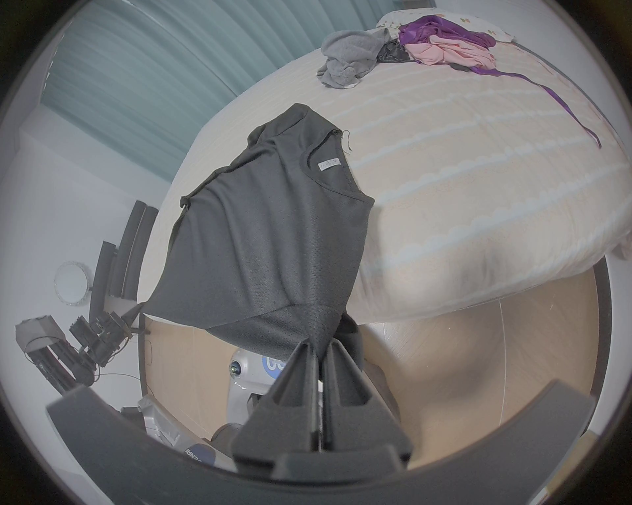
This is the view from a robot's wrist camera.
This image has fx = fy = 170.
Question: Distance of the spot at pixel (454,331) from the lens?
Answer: 383 millimeters

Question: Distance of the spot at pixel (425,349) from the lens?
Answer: 406 millimeters

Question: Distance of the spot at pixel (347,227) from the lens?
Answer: 183 millimeters

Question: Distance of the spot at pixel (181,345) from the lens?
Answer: 1043 millimeters

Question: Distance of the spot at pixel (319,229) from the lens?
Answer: 182 millimeters

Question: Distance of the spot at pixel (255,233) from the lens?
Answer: 245 millimeters

